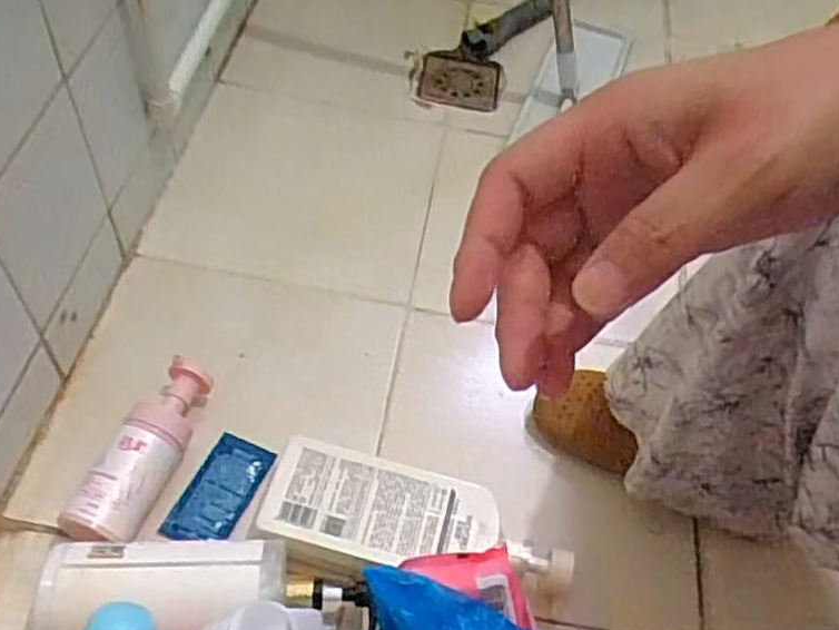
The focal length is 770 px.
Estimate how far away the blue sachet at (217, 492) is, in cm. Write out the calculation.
Opposite edges: (246, 439), (182, 540)
True span ≈ 10.4 cm
Apparent span = √((246 − 182)² + (540 − 439)²) = 120 px
Distance = focal length × true span ÷ apparent span = 770 × 10.4 ÷ 120 = 66.7 cm
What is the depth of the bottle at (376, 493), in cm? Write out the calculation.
Opposite edges: (270, 482), (497, 544)
True span ≈ 19.5 cm
Apparent span = √((497 − 270)² + (544 − 482)²) = 235 px
Distance = focal length × true span ÷ apparent span = 770 × 19.5 ÷ 235 = 63.9 cm
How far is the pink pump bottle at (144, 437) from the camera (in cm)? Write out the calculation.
Opposite edges: (200, 369), (87, 540)
True span ≈ 17.5 cm
Apparent span = √((200 − 87)² + (540 − 369)²) = 205 px
Distance = focal length × true span ÷ apparent span = 770 × 17.5 ÷ 205 = 65.7 cm
